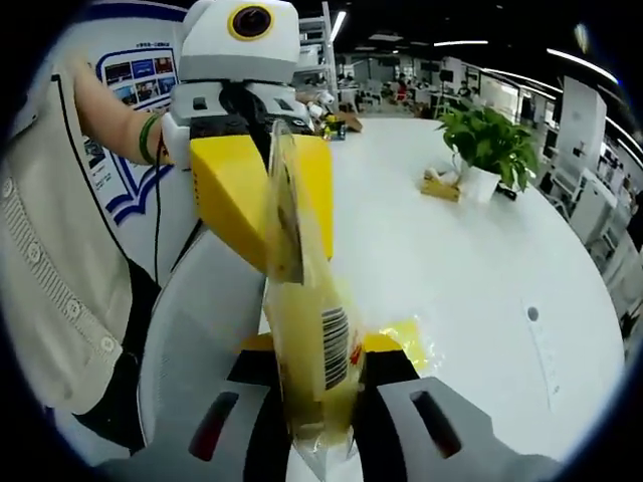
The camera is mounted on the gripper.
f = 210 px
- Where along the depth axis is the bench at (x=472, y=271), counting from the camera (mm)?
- approx. 399 millimetres
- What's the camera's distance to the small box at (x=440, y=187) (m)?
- approx. 0.587 metres
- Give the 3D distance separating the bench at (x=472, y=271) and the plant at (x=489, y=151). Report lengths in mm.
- approx. 332 millimetres
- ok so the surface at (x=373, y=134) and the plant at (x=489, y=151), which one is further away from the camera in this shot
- the surface at (x=373, y=134)
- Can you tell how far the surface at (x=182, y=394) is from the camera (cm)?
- approx. 20.0 centimetres
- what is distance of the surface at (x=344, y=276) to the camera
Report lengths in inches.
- approx. 17.4 inches
